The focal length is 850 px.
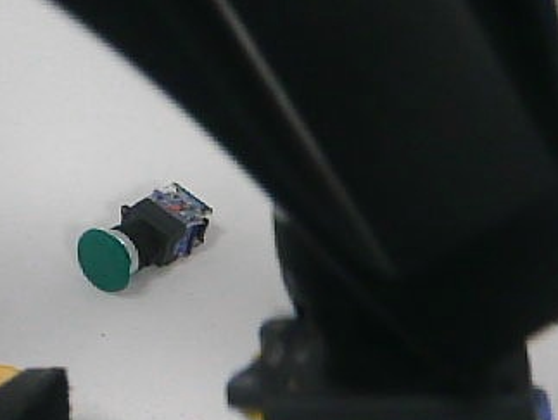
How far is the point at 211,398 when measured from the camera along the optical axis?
46.4 centimetres

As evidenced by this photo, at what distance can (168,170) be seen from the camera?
22.75 inches

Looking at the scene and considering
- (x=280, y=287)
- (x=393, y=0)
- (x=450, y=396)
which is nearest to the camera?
(x=393, y=0)

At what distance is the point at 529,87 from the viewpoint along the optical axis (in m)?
0.07

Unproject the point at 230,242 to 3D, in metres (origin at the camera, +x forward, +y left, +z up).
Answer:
(0.556, 0.031, -0.021)

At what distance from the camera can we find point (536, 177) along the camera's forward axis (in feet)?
0.25

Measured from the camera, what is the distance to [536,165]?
0.07 meters

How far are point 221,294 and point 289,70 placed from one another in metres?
0.46

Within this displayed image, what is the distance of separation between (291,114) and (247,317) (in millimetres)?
449

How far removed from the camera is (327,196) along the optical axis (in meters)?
0.07

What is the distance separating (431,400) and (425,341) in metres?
0.01

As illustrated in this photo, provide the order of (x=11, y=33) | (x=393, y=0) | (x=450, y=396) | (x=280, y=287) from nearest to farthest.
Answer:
(x=393, y=0), (x=450, y=396), (x=280, y=287), (x=11, y=33)

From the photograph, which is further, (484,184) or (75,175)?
(75,175)

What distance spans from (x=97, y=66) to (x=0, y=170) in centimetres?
13.8

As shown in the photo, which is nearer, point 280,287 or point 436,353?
point 436,353

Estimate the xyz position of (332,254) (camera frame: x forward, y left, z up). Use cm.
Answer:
(7.9, -0.5, -0.4)

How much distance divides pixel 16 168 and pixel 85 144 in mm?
51

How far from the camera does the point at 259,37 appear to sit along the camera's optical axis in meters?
0.07

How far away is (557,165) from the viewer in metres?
0.08

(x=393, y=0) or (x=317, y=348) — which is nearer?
(x=393, y=0)

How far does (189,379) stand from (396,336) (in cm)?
39.1

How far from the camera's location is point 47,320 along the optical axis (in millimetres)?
467

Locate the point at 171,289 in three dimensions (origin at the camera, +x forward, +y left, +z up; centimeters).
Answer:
(51.4, 6.4, -4.8)
